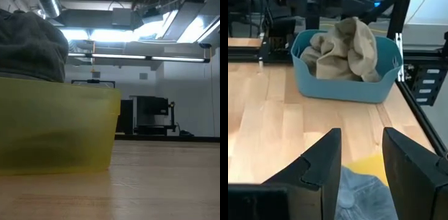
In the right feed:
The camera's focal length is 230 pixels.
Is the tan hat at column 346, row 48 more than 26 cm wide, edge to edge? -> no
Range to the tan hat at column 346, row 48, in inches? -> approx. 22.6 in
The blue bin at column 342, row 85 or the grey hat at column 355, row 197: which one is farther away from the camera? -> the blue bin
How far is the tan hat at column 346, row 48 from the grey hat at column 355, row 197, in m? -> approx. 0.425 m
